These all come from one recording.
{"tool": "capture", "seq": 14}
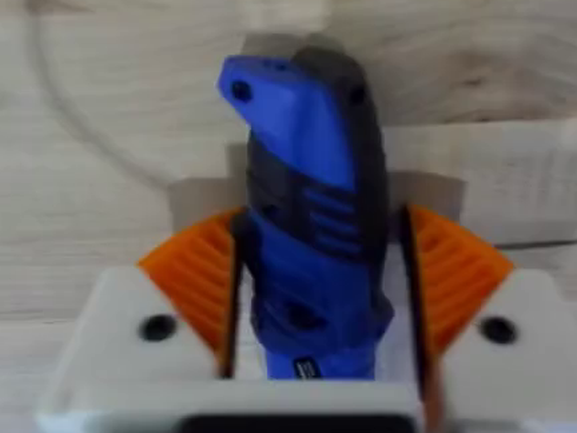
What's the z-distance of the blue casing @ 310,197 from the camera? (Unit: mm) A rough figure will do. 152 mm
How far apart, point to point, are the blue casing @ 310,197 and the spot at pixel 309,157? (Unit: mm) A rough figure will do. 24 mm
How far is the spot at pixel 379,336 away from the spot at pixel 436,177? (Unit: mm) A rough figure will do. 71 mm
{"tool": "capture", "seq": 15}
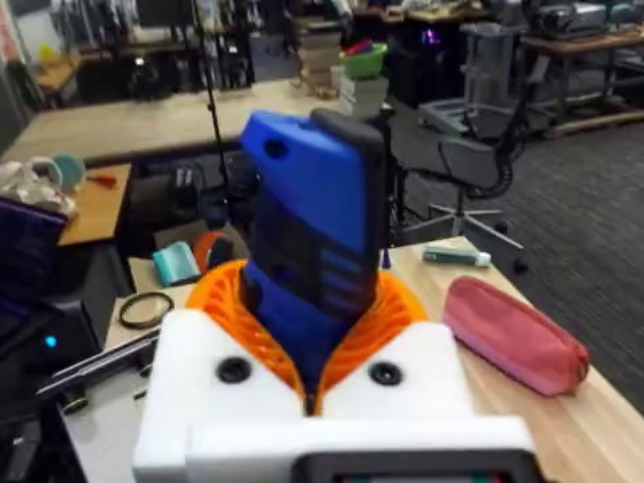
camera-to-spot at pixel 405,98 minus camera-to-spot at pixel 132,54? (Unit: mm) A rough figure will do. 1193 mm
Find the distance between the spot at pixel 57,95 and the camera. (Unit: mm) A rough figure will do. 3437 mm
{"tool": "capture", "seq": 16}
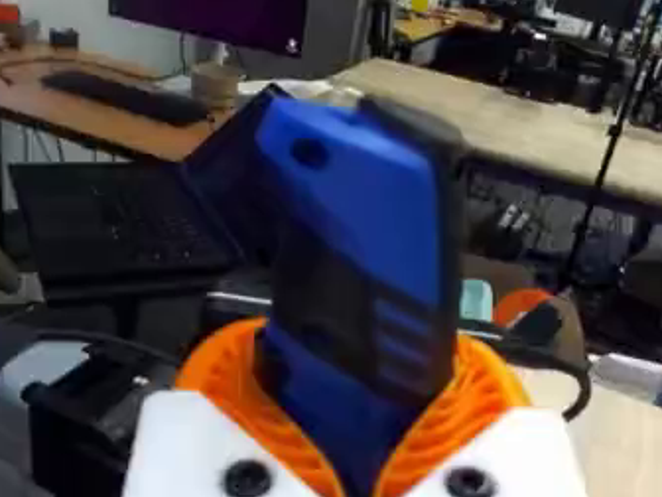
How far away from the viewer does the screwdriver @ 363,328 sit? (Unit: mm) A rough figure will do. 165 mm
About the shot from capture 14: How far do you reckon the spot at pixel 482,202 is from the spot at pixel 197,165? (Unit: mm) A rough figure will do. 115 mm
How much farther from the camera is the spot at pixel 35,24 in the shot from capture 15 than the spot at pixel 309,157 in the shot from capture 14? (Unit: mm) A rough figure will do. 3885 mm
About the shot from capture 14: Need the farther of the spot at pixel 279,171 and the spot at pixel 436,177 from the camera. The spot at pixel 436,177
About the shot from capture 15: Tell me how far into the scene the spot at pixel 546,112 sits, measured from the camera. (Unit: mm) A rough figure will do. 4758 mm
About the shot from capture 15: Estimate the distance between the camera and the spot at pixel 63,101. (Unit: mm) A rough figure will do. 3627 mm
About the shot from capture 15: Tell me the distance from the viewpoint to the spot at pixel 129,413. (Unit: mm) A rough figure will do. 420 mm
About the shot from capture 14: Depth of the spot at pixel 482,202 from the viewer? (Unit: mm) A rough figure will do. 193 mm
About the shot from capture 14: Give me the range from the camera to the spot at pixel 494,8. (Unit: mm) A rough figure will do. 153 mm
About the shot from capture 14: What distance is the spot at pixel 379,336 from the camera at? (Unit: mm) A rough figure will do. 205 mm
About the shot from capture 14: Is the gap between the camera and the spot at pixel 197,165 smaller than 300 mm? Yes
